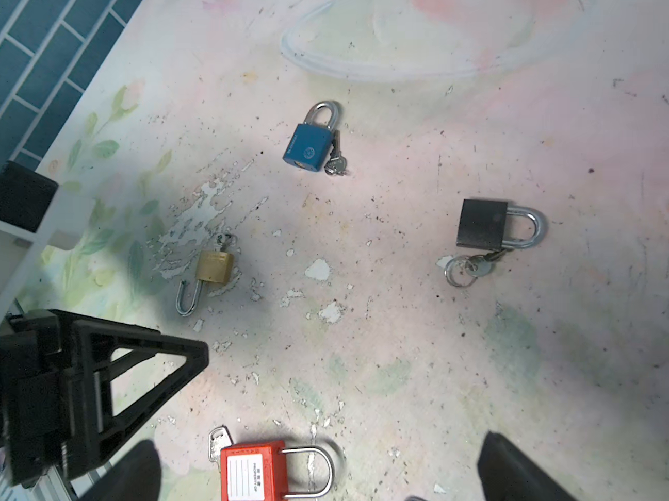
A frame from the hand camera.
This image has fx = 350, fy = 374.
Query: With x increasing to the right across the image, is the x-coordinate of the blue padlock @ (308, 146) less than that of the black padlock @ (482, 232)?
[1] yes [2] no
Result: 1
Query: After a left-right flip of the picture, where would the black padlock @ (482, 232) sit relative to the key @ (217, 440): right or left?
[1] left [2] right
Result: 1
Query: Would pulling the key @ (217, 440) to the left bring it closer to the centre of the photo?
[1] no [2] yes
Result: 1
